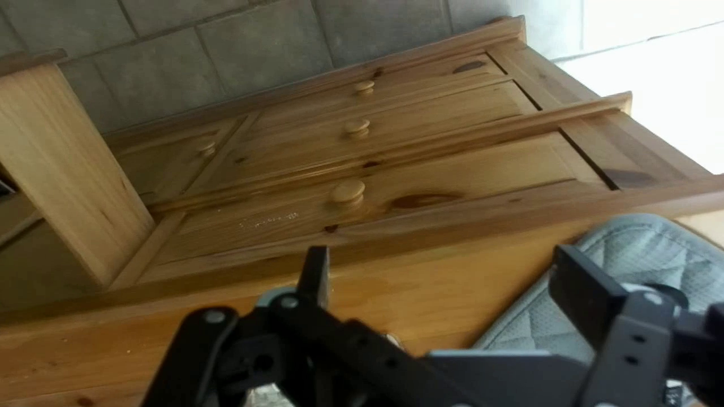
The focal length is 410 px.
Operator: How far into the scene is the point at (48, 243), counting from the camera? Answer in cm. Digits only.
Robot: 61.4
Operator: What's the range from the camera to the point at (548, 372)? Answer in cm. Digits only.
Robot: 9.1
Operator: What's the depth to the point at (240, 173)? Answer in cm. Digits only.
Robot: 67.1
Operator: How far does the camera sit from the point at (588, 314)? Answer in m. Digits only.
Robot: 0.134
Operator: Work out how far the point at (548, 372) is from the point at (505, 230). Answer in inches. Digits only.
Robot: 8.7
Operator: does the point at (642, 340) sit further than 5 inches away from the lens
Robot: no
